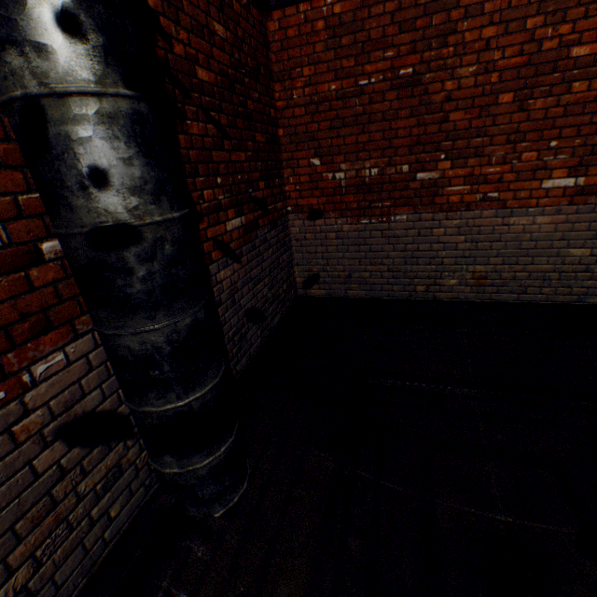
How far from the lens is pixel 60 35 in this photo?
1048mm

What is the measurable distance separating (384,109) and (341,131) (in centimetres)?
54

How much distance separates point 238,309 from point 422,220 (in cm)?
261

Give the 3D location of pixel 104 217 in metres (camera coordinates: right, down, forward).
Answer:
(-0.83, -0.35, 1.28)

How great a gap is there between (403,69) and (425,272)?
2.40 metres

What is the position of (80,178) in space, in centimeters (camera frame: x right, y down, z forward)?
(-88, -49, 121)

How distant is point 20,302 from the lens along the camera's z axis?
1.27 metres

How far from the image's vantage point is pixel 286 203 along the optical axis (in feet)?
13.9

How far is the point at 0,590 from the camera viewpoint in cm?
123

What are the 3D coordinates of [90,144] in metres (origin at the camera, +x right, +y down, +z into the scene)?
(-0.82, -0.61, 1.18)

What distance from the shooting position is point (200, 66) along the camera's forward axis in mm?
2340

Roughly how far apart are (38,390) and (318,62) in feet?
13.4

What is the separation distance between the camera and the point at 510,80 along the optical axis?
3076 millimetres

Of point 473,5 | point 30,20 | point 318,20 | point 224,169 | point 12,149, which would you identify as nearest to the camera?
point 30,20

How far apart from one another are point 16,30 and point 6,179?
0.52 m

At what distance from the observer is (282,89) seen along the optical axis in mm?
3723

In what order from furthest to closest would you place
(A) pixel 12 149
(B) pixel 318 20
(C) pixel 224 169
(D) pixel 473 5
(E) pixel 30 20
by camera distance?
(B) pixel 318 20 → (D) pixel 473 5 → (C) pixel 224 169 → (A) pixel 12 149 → (E) pixel 30 20

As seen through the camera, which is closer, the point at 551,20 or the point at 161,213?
the point at 161,213

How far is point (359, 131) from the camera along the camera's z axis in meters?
3.66

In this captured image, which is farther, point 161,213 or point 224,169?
point 224,169

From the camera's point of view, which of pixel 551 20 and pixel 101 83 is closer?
pixel 101 83

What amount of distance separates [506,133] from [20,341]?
445 cm

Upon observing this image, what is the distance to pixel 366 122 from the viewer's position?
142 inches
